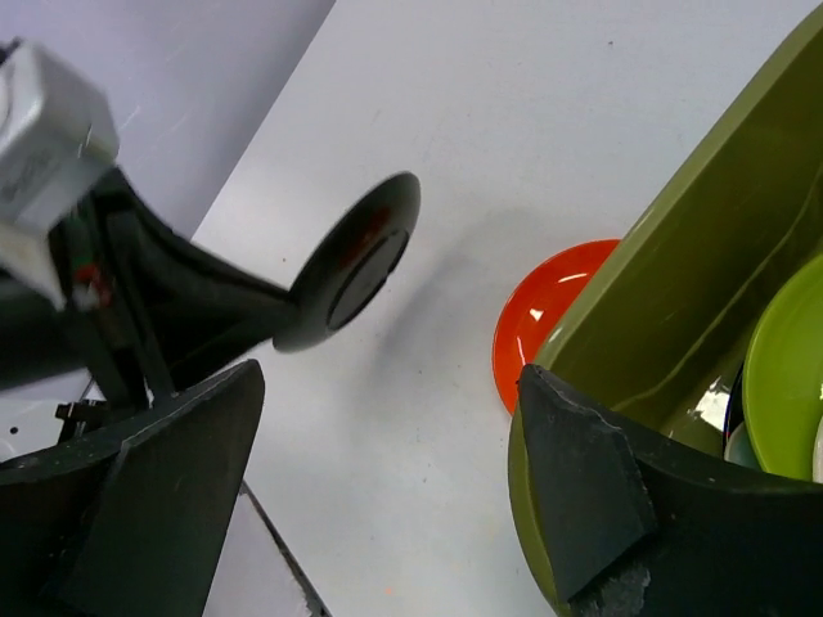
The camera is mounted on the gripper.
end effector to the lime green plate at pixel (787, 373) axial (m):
0.029
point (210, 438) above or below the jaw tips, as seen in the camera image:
below
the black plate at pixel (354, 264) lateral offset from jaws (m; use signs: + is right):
-0.029
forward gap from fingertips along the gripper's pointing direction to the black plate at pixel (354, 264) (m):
0.132
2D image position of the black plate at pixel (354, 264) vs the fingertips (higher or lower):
higher
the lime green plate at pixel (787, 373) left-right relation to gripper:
right
